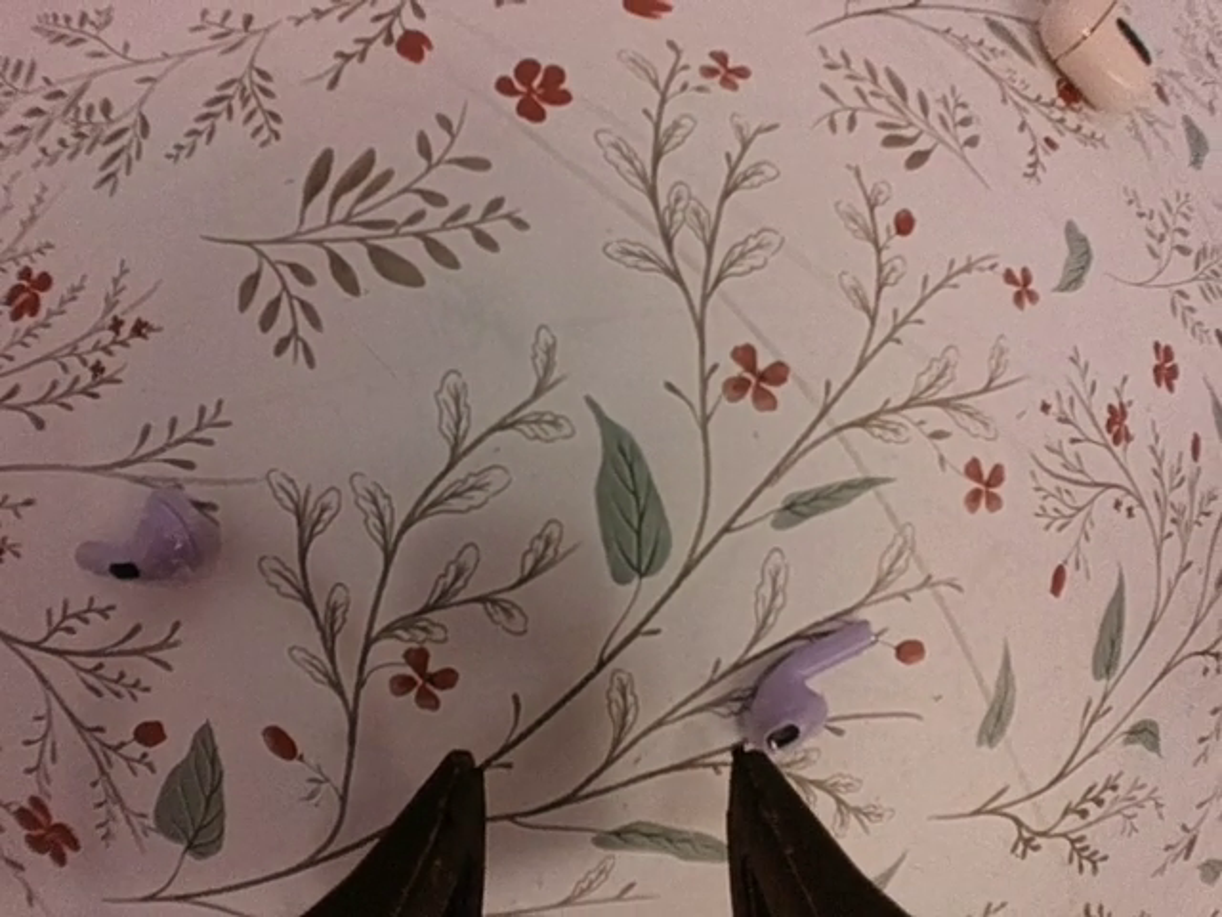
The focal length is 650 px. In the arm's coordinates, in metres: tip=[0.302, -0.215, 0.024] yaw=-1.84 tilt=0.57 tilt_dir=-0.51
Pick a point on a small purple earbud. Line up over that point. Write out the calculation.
Small purple earbud: at (176, 543)
Spot straight below the gripper: (589, 734)
Gap right in the picture ≈ -0.075 m
Gap up in the picture ≈ 0.035 m
Picture right, in the arm's axes = (cos(yaw), sin(yaw)) = (cos(-1.84), sin(-1.84)) = (-0.266, -0.964)
Picture up, in the arm's axes = (-sin(yaw), cos(yaw)) = (0.964, -0.266)
Move = gap right · picture right + gap up · picture up = -0.075 · (-0.266, -0.964) + 0.035 · (0.964, -0.266) = (0.054, 0.063) m
Goal = tip + move = (0.302, -0.215) + (0.054, 0.063) = (0.356, -0.152) m
Length of the move = √(0.054² + 0.063²) = 0.083 m
Lined up before moving (within 0.02 m)? 0.083 ≥ 0.02, so no
